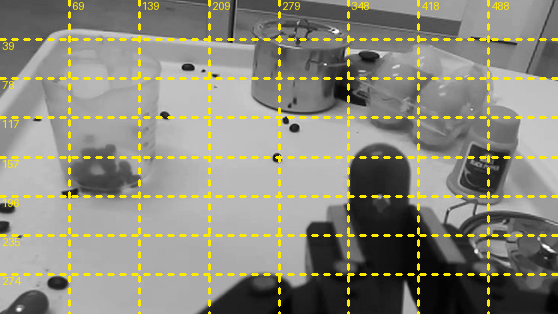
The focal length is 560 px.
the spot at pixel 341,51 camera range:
0.535 m
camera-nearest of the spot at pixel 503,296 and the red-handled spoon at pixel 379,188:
the spot at pixel 503,296
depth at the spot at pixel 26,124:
0.465 m
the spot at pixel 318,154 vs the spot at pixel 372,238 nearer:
the spot at pixel 372,238
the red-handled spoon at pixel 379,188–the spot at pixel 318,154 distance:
0.318 m
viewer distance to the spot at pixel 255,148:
0.477 m
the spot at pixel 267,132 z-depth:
0.504 m
